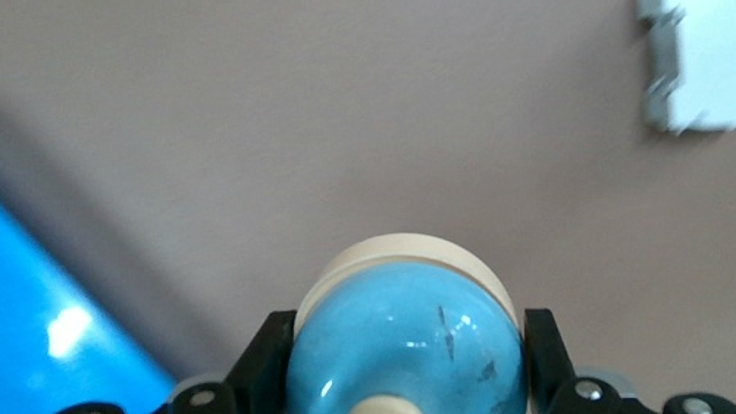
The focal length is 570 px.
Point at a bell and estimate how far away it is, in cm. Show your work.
Position in the image: (407, 353)
Edges: (291, 355), (523, 355)
Apparent size = 523 - 291 = 232 px
Physical size ≈ 5.4 cm
Depth = focal length * physical size / apparent size = 570 * 5.4 / 232 = 13.3 cm
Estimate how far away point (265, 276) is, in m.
0.303
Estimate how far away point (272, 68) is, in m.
0.291
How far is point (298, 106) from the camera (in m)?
0.293
